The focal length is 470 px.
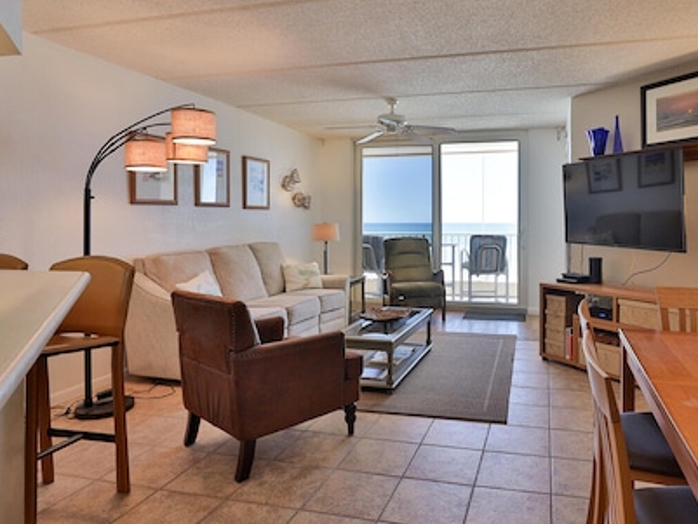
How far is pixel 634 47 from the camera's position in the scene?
288 cm

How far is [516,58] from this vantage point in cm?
324

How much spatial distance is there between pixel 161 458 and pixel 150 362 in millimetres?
1255

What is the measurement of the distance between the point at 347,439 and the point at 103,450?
51.6 inches

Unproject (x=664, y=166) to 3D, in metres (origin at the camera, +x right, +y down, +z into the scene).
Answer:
(2.29, -0.69, 3.01)

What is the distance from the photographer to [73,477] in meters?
2.61

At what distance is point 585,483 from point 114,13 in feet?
11.8

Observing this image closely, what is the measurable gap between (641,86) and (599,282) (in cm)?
172

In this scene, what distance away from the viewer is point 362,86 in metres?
4.18

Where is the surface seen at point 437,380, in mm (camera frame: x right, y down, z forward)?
(718, 912, 3635)

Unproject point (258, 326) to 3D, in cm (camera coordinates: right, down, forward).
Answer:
(-45, 33, 260)

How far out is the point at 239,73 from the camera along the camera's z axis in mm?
3979

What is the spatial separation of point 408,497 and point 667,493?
3.94ft

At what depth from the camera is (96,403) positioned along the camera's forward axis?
3459mm

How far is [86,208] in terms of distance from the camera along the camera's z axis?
11.1ft

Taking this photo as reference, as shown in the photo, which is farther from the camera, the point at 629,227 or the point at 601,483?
the point at 629,227

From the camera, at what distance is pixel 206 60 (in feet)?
11.9

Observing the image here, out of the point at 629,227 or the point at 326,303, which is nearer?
the point at 629,227

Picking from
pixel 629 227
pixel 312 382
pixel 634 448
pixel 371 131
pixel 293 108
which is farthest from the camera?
pixel 371 131

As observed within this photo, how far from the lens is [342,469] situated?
8.14ft

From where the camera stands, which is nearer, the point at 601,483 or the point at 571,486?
the point at 601,483

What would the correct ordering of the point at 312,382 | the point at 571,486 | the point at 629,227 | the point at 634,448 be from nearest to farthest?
the point at 634,448, the point at 571,486, the point at 312,382, the point at 629,227

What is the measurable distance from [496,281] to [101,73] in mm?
5074
